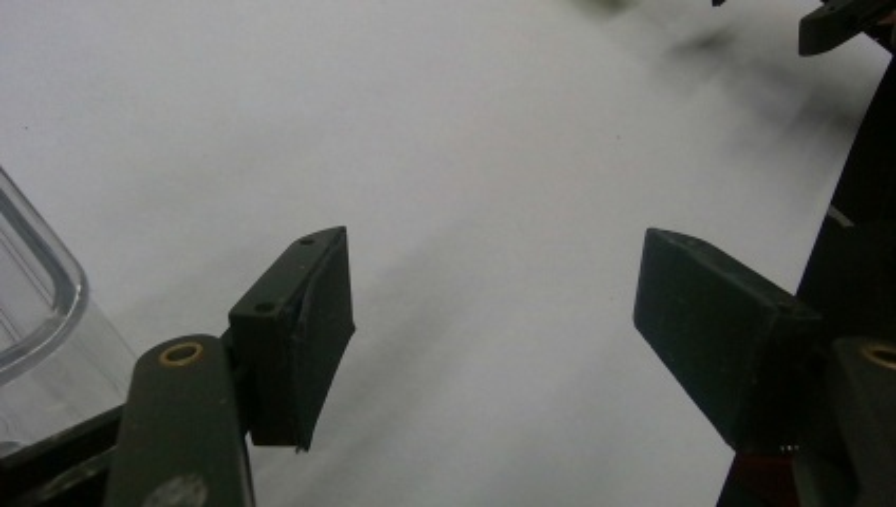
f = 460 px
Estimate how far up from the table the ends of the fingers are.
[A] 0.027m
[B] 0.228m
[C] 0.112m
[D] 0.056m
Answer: [D]
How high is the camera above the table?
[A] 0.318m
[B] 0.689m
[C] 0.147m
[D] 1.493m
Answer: [C]
